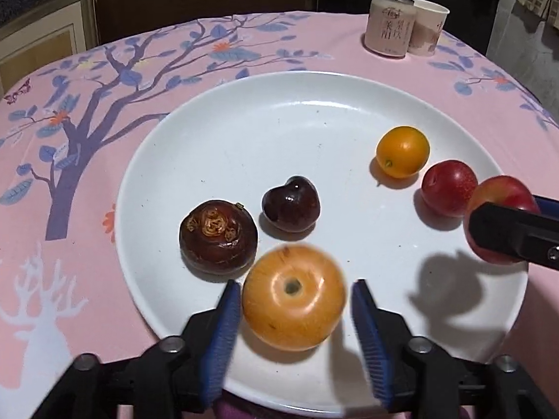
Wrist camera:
1. To put the brown chestnut-like fruit at (218, 235) where the red plum is, should it go right or left in the photo?
right
2. To land on the yellow-orange fruit at (294, 304), should the dark cherry move up or down on screen?
down
3. Which side of the red plum is the yellow-orange fruit at (294, 304) on in the image, left or right?
left
4. To reach the yellow-orange fruit at (294, 304), which is stationary, would the dark cherry move closer to the camera or farther from the camera?
closer
5. depth check: moving the red plum to the yellow-orange fruit at (294, 304), does it go closer to the camera or farther from it?
closer
6. Given a maximum jaw aperture of 6 cm, is the dark cherry narrow enough to be grasped between the jaws? Answer yes or no.
Yes
